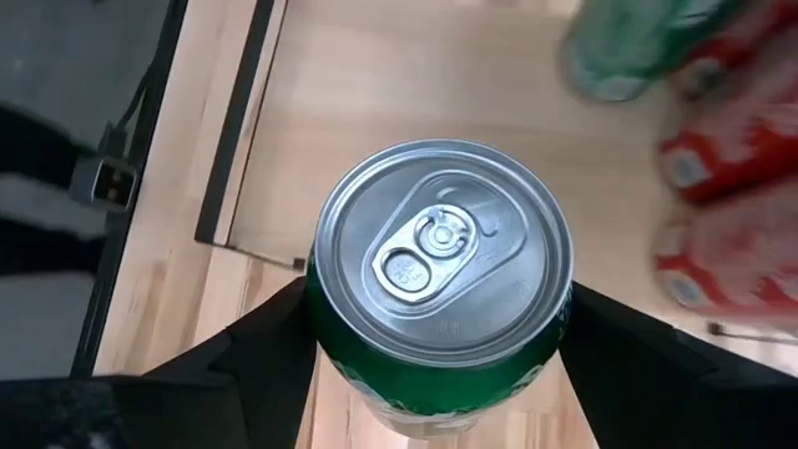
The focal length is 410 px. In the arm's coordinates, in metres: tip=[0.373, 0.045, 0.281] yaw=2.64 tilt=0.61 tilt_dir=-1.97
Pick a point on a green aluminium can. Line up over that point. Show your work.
Green aluminium can: at (439, 281)
Going straight down, the gripper lands at: (445, 292)
Error right in the image ≈ -0.001 m
Error up in the image ≈ 0.000 m
Image right, in the arm's axes = (cos(yaw), sin(yaw)) = (cos(2.64), sin(2.64)) = (-0.877, 0.481)
Image up, in the arm's axes = (-sin(yaw), cos(yaw)) = (-0.481, -0.877)
Move = error right × image right + error up × image up = -0.001 × (-0.877, 0.481) + 0.000 × (-0.481, -0.877) = (0.001, 0.000) m
Goal = tip + move = (0.373, 0.045) + (0.001, 0.000) = (0.374, 0.045) m
Distance to move = √(0.001² + 0.000²) = 0.001 m
Lined up already (within 0.02 m)? 0.001 < 0.02, so yes
